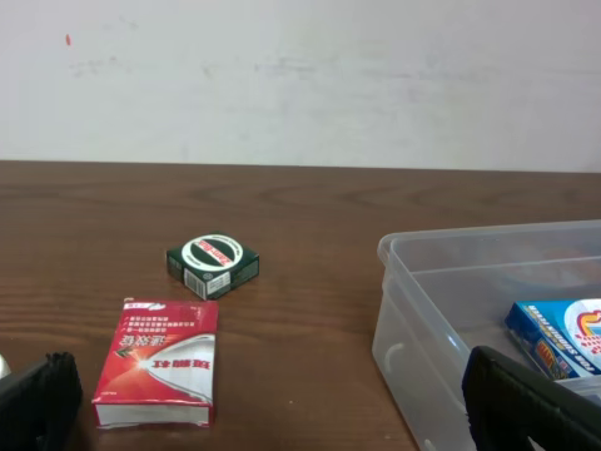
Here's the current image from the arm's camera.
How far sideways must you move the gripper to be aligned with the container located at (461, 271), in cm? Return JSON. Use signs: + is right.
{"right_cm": 15.1}
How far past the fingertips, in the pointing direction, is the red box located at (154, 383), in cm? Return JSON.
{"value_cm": 11.1}
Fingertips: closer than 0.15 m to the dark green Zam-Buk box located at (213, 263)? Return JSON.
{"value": false}
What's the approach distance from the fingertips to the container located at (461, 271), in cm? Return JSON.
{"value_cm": 19.3}
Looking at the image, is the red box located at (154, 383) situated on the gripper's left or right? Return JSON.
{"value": "left"}
